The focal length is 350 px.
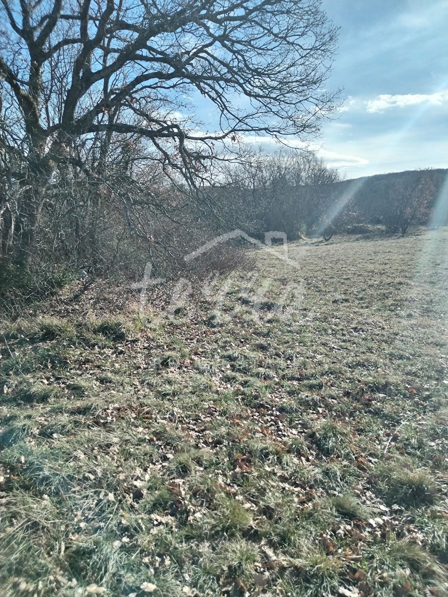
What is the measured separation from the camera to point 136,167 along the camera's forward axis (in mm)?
7645

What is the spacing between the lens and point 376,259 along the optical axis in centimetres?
1633

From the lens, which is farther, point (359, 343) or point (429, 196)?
point (429, 196)

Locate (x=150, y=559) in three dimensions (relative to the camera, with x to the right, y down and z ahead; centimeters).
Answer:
(-52, 184, 250)

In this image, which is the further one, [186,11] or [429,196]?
[429,196]

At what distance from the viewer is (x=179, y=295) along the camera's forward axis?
9328mm

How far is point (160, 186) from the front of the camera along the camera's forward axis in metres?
8.22

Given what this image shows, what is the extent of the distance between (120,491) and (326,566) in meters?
1.70

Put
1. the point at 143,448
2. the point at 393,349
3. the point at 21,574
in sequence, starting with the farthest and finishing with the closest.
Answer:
1. the point at 393,349
2. the point at 143,448
3. the point at 21,574

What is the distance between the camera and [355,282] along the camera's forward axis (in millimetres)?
11805

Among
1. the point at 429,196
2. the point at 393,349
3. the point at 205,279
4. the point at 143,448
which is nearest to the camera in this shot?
the point at 143,448

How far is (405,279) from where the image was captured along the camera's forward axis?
463 inches

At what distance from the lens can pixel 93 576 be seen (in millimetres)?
2350

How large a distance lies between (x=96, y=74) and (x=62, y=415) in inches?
294

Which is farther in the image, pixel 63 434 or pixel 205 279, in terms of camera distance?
pixel 205 279

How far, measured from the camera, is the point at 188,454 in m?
3.53

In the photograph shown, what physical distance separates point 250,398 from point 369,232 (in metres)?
29.5

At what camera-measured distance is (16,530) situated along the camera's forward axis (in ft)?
8.29

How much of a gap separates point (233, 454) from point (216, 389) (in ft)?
4.29

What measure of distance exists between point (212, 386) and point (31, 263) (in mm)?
4553

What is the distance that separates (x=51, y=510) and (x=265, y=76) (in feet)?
28.7

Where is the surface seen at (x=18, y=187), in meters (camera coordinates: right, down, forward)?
(-3.51, -1.89, 6.05)

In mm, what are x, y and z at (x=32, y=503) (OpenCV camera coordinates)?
(-1491, 1599, 2758)
